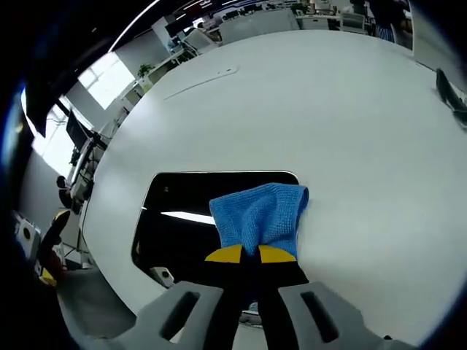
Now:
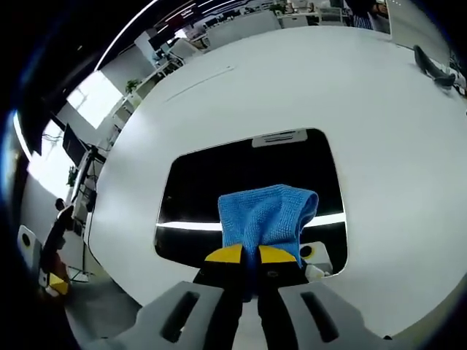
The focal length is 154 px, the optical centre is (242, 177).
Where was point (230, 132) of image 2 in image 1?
[210, 156]
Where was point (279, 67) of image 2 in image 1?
[282, 77]
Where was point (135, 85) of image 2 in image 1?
[148, 70]
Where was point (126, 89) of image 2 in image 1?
[138, 73]
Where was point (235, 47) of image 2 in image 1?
[245, 45]
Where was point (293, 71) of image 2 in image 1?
[296, 84]
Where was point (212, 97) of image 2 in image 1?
[205, 106]
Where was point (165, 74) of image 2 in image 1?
[179, 62]
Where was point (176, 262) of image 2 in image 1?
[149, 274]
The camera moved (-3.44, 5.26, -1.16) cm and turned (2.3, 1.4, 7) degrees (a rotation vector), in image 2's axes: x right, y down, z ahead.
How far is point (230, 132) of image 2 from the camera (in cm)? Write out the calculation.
In image 1: (210, 156)
Lens distortion: small
Corrected for the turn = (210, 156) rotated by (-2.3, -1.4, -7) degrees = (204, 166)
Disparity in y = 166 − 132 = 34 px
Pixels from centre = 166 − 177 = -11 px
Depth = (focal length × move down − pixels from centre × move ahead) / disparity = (154 × 5.26 − (-11) × (-1.16)) / 34 = (810.04 − 12.76) / 34 = 797.28 / 34 = 23.4 cm
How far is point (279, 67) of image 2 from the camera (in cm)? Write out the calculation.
In image 1: (282, 77)
Lens distortion: too large to triangulate
Estimated depth ≈ 28.3 cm
